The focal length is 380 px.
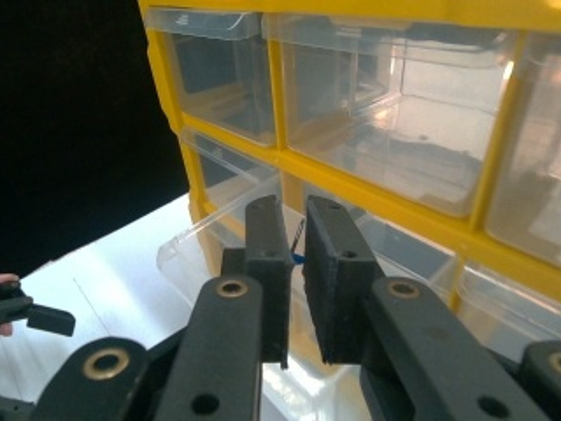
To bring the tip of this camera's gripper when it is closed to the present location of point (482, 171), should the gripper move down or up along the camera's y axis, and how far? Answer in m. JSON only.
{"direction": "up", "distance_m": 0.022}

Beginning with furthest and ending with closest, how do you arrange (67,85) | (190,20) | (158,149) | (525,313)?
(158,149), (67,85), (190,20), (525,313)

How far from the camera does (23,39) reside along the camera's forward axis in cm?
93.8

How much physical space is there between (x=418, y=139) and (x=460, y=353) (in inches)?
5.64

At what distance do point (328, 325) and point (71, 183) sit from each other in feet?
4.190

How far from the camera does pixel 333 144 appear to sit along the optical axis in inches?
8.86

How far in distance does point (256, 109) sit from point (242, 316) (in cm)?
20.6

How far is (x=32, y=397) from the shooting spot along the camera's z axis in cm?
34.7

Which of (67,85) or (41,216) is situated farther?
(41,216)

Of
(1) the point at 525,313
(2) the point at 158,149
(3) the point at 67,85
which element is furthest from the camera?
(2) the point at 158,149

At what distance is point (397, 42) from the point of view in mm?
155

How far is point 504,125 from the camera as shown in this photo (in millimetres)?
142

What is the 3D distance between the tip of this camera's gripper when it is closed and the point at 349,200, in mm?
106

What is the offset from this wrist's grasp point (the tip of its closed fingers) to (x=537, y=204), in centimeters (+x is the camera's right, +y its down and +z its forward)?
(9.3, -0.9, 3.4)

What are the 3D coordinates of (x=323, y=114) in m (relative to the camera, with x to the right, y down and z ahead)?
(0.025, -0.056, 0.225)

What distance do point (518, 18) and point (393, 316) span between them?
0.108 meters

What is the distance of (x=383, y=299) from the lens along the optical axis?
0.072 m

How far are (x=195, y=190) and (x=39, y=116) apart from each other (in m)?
0.930

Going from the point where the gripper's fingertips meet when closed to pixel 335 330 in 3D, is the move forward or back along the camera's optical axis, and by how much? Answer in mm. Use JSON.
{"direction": "back", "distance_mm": 31}

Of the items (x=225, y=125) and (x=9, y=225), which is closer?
(x=225, y=125)

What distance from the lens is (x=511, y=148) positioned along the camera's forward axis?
5.68 inches

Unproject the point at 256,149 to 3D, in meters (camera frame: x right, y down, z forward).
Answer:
(-0.016, -0.041, 0.256)

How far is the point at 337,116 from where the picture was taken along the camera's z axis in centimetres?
21.8

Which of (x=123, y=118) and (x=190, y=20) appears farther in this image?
(x=123, y=118)

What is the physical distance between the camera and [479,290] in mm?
174

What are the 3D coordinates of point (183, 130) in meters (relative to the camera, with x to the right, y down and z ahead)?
(-0.084, -0.068, 0.322)

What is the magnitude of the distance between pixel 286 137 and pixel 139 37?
3.529 ft
